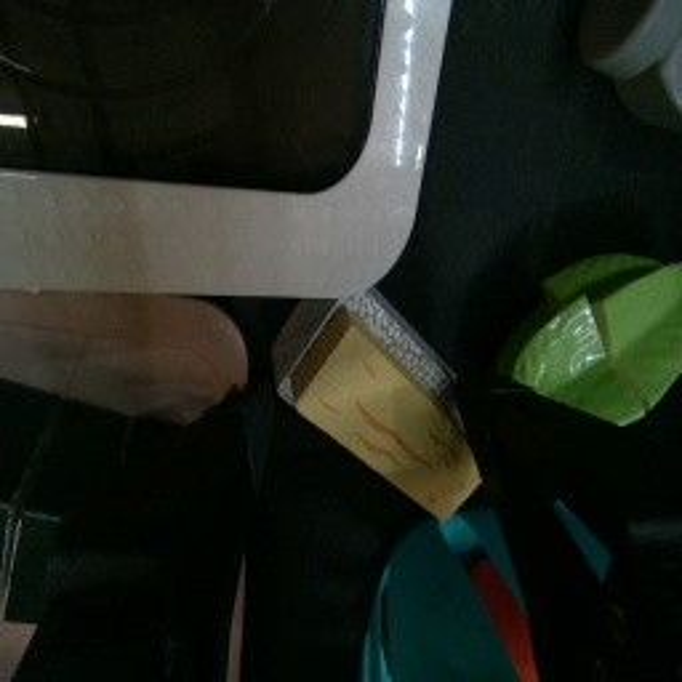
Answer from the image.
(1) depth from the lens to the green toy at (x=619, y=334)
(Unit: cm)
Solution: About 13.8 centimetres.
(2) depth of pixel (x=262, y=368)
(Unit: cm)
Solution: About 15.1 centimetres.
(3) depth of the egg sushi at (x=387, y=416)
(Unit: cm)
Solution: About 13.0 centimetres.
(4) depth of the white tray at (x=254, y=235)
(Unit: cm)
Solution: About 9.8 centimetres.
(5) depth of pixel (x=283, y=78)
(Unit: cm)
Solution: About 8.7 centimetres.
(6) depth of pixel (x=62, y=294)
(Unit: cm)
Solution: About 11.5 centimetres.
